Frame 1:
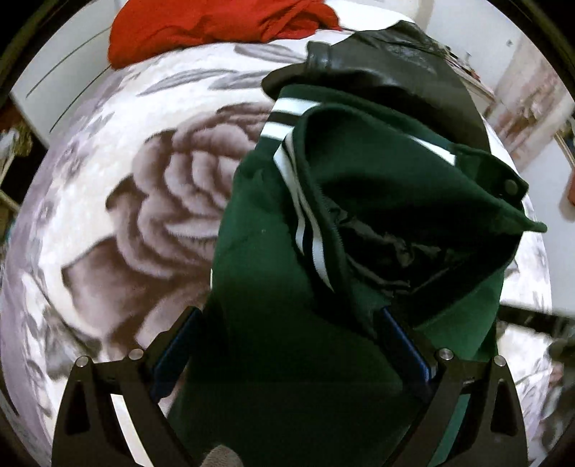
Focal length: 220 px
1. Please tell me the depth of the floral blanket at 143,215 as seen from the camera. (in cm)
23 cm
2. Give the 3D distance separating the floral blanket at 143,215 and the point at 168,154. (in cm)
10 cm
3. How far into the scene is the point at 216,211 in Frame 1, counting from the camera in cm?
24 cm
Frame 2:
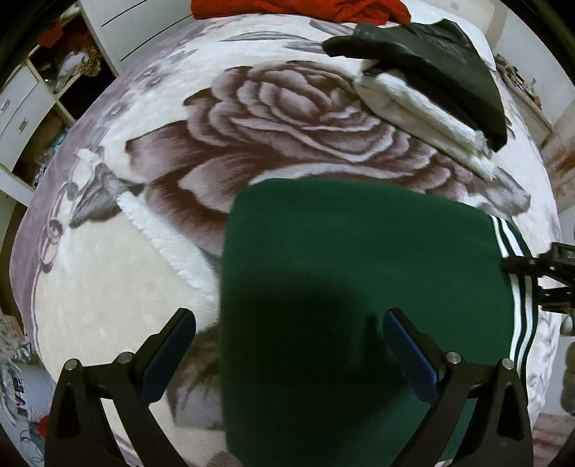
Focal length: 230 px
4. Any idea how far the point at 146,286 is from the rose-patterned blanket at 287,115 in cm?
31 cm
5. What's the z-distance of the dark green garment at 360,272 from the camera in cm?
14 cm
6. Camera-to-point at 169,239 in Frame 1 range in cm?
22 cm
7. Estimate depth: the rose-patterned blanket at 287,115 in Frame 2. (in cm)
31 cm
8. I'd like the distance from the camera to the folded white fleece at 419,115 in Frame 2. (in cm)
27 cm
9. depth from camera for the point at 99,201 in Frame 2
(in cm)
27 cm
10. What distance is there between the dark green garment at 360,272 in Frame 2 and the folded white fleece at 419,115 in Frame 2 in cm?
29 cm
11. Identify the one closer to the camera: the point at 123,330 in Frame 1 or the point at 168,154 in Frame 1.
the point at 123,330 in Frame 1
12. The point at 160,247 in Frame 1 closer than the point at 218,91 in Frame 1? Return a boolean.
true
